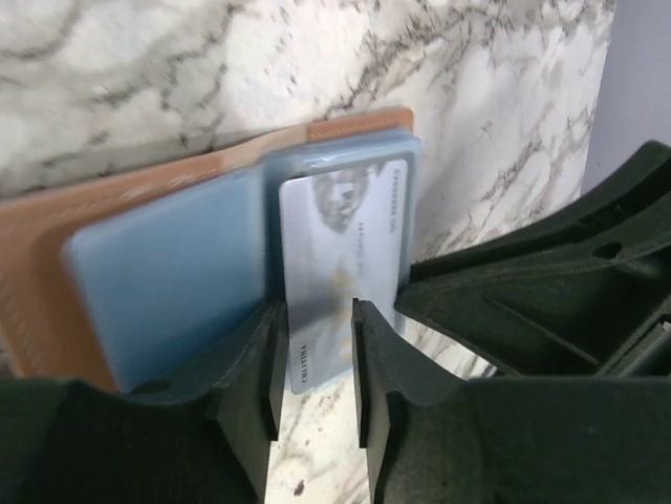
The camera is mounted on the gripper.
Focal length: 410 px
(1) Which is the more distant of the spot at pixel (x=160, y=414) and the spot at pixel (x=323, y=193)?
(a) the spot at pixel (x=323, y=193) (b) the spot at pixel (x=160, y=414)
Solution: (a)
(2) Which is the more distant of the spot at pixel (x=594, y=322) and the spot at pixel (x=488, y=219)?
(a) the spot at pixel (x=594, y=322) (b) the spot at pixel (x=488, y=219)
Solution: (b)
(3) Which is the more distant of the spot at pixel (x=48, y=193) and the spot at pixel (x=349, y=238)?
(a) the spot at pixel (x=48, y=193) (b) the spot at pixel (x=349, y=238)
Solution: (b)
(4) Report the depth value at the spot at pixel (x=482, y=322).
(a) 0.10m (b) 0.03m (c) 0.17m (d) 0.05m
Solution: (c)
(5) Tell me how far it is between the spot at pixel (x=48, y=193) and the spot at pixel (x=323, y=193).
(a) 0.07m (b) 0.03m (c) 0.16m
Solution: (a)
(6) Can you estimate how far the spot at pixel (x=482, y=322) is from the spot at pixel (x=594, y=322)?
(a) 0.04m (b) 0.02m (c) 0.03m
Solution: (a)
